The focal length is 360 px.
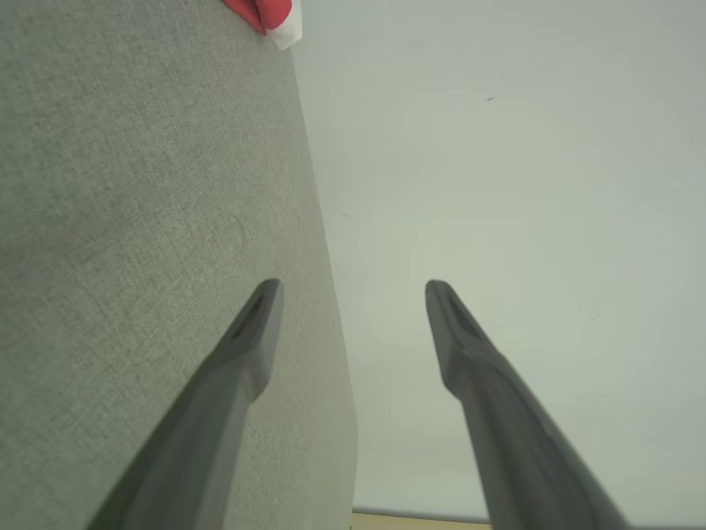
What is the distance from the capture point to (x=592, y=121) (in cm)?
56.3

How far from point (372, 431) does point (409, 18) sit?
1.029 metres

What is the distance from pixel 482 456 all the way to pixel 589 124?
0.654m

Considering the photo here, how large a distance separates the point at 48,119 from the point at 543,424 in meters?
0.161

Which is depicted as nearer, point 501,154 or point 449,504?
point 501,154

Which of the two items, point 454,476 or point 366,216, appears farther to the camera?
point 454,476

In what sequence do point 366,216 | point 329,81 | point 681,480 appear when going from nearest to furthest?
1. point 329,81
2. point 366,216
3. point 681,480

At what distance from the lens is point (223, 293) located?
0.669 ft

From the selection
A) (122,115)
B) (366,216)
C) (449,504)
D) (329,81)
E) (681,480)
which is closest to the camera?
(122,115)

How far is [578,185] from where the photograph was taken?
617 millimetres

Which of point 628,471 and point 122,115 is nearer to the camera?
point 122,115

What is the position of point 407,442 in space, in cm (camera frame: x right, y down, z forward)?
(17.2, 55.6, 109.2)

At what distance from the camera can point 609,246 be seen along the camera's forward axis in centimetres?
66.7

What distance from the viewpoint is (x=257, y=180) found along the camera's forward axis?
0.811 feet

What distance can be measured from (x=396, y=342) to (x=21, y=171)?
816mm

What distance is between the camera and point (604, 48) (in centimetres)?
51.2

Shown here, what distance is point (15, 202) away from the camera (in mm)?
102

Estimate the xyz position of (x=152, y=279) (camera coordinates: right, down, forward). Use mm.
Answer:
(-89, 6, 154)

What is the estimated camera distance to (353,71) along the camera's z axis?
552mm

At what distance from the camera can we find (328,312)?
0.465 meters

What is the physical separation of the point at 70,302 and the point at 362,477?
1.333 m

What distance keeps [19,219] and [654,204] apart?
80.8cm

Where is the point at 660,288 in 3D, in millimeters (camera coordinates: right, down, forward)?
(606, 47, 701)
